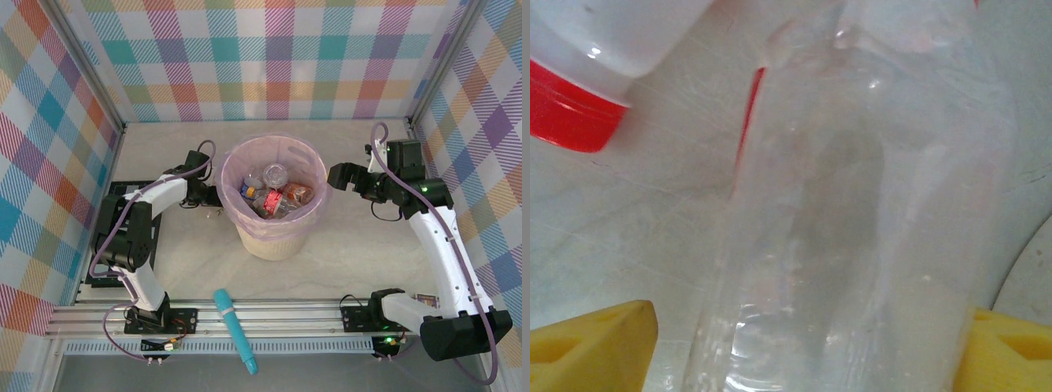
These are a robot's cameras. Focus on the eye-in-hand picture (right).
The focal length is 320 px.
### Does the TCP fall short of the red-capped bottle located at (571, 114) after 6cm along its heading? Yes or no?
no

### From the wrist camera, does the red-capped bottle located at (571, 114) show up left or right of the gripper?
left

